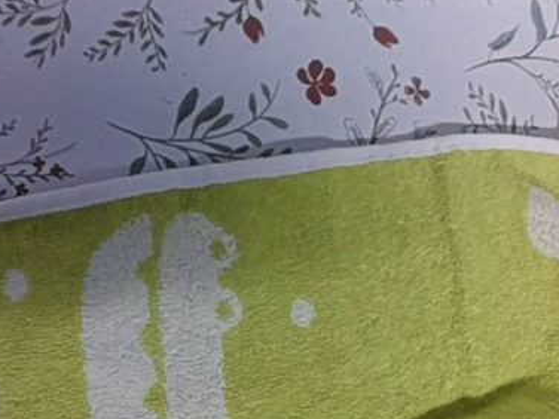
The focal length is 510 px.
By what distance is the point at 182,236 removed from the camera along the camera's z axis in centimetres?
16.6

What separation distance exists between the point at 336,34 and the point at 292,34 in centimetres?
1.9

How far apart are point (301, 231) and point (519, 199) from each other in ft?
0.345

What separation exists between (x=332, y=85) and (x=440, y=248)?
79mm

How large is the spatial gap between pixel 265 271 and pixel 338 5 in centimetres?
10.9

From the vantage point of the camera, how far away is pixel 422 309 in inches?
7.64

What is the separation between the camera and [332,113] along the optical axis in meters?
0.188

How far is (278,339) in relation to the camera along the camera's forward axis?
17.4cm

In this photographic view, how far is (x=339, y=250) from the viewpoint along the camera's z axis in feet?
0.599

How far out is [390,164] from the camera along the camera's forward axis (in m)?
0.191

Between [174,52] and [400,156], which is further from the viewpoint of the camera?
[400,156]

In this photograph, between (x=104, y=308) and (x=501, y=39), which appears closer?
(x=104, y=308)

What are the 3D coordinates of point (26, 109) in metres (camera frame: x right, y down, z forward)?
(-0.084, -0.033, 0.151)

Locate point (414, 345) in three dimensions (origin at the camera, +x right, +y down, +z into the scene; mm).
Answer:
(53, 54, 191)

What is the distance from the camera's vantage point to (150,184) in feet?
0.534

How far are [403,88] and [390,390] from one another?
121mm

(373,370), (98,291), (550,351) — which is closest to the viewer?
(98,291)

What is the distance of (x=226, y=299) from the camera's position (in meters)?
0.169

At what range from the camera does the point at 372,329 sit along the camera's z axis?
0.185 meters

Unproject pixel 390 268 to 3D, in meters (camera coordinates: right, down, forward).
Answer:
(0.042, 0.022, 0.190)

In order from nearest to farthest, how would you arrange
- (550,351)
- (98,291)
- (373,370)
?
1. (98,291)
2. (373,370)
3. (550,351)

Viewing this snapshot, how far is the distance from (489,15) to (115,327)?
0.216 meters

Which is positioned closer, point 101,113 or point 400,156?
point 101,113
